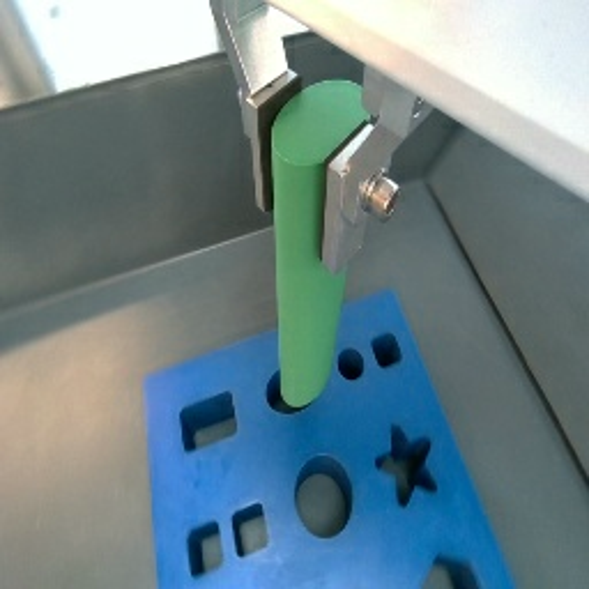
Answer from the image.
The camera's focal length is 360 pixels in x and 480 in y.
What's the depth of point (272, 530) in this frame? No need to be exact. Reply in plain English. Point (272, 530) appears at a camera distance of 25 cm.
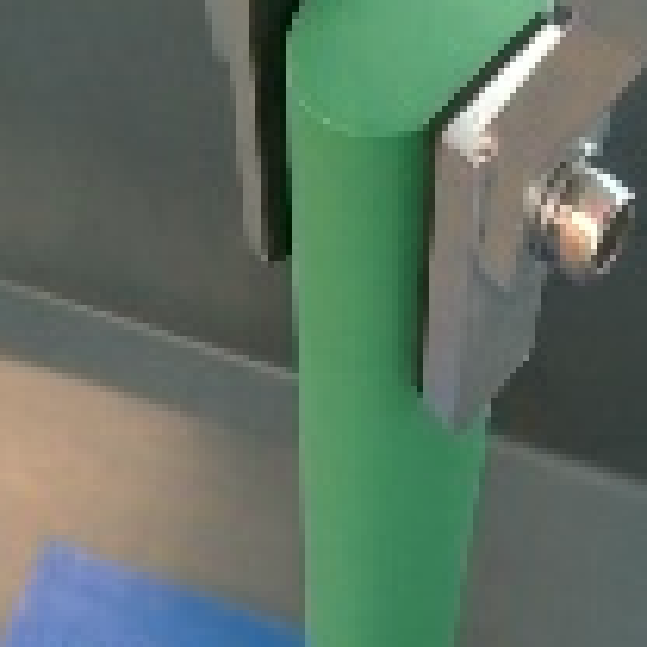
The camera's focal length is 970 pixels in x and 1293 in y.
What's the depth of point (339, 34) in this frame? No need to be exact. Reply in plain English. Point (339, 34) appears at a camera distance of 13 cm.
